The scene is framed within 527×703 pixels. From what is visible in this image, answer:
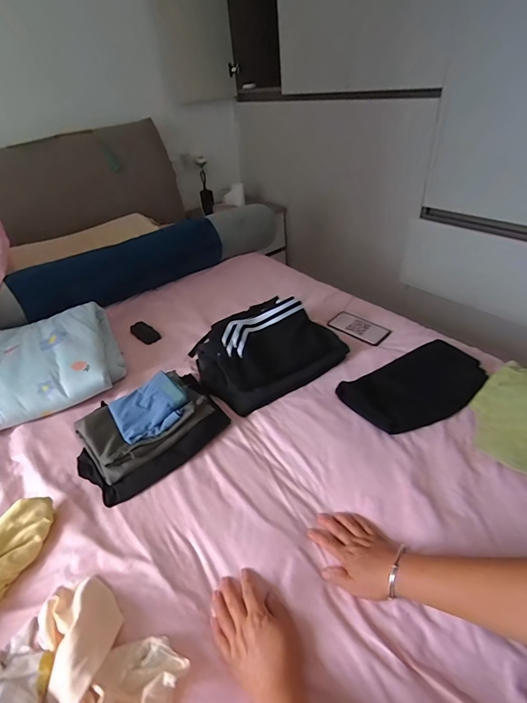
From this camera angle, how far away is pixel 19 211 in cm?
159.9

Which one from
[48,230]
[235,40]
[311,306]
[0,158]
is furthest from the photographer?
[235,40]

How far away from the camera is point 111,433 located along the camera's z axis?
710mm

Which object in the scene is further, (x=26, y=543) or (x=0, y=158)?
(x=0, y=158)

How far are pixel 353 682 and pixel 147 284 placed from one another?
48.74 inches

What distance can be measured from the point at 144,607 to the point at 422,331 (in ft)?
2.728

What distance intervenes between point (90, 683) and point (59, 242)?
1.456 metres

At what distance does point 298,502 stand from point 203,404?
0.875 feet

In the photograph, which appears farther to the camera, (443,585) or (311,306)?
(311,306)

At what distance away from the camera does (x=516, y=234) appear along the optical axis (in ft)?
3.999

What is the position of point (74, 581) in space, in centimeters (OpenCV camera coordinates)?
(-27.9, 34.0, 53.6)

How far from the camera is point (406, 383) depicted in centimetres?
80.5

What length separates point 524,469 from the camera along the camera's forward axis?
61.7 centimetres

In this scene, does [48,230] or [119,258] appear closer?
[119,258]

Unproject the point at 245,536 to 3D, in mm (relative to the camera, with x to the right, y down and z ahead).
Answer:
(-29, 299, 587)

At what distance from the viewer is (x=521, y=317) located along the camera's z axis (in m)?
1.405

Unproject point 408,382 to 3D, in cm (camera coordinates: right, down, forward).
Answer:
(32.1, 6.8, 80.6)

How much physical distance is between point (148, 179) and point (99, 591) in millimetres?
1675

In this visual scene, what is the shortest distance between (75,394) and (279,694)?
2.237ft

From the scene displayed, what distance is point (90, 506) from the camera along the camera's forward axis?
638 mm

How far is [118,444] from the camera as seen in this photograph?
0.690 m

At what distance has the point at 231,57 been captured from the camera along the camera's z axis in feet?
6.532

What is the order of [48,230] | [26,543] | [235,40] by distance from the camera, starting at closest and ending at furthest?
[26,543]
[48,230]
[235,40]
